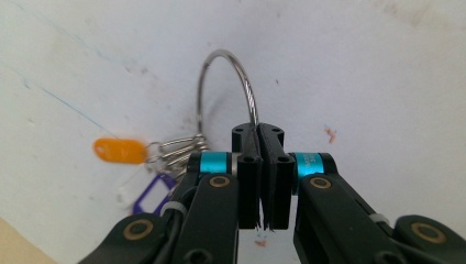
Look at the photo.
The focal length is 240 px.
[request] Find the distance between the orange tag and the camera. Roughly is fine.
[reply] It's 8 in away.
